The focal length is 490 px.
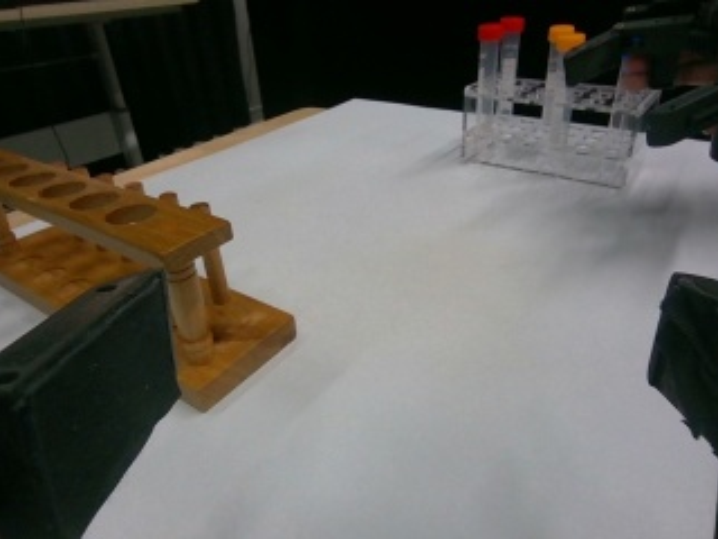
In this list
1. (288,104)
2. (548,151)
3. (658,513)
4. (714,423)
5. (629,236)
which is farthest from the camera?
(288,104)

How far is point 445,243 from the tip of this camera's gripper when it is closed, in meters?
0.249

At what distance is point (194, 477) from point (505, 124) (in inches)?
15.49

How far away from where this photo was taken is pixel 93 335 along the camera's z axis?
0.227 ft

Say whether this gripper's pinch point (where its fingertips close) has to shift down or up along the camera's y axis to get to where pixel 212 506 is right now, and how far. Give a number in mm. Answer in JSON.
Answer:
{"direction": "down", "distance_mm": 84}

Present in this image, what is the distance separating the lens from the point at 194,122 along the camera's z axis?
2502mm

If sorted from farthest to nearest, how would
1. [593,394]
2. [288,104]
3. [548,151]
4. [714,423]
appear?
1. [288,104]
2. [548,151]
3. [593,394]
4. [714,423]

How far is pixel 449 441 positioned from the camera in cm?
20.8

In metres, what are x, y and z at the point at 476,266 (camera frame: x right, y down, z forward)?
(0.079, -0.002, 0.327)

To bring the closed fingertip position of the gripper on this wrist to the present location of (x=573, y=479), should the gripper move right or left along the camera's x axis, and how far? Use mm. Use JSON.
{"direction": "right", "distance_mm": 74}

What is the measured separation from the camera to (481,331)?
0.270 metres

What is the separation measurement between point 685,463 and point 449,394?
0.098 meters

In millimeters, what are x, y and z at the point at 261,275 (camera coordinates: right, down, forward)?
(-66, 4, 332)

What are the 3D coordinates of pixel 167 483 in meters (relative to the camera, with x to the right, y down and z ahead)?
(-0.078, 0.087, 0.198)

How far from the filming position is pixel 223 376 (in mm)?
232

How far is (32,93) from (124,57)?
0.635 metres

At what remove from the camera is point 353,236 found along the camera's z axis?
371mm

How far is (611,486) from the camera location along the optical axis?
18.6cm

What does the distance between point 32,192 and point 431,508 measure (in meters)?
0.242

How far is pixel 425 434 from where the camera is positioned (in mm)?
212

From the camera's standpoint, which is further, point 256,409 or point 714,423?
point 256,409

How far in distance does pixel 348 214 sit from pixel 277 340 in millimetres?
170

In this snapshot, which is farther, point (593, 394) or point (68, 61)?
point (68, 61)

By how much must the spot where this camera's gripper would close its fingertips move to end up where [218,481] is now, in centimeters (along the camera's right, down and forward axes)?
(-6.8, 7.8, 8.5)

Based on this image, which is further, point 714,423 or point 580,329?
point 580,329

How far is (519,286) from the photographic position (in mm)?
304

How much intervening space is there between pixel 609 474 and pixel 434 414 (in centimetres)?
7.4
